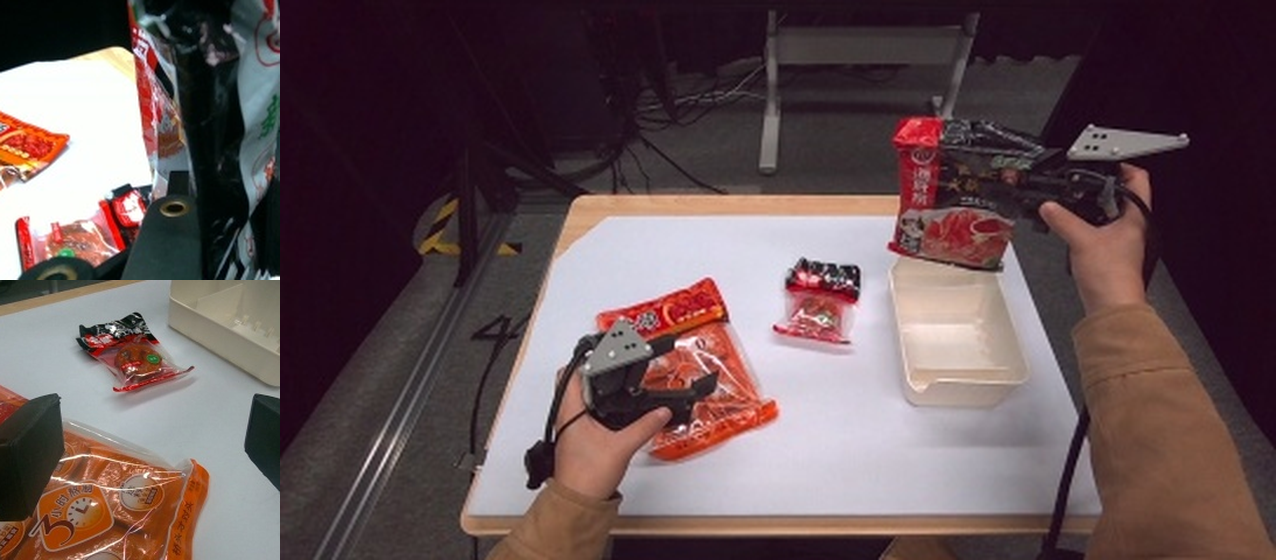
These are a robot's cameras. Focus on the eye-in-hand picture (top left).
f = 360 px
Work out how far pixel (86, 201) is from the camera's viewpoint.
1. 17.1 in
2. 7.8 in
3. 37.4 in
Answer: 1
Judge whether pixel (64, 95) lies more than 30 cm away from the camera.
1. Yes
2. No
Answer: 1
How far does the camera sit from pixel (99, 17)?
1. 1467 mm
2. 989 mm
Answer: 1
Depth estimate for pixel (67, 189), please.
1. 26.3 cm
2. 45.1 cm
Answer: 2
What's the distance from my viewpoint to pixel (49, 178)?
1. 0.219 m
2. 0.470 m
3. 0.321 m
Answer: 2
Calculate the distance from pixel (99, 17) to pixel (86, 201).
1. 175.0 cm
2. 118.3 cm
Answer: 2
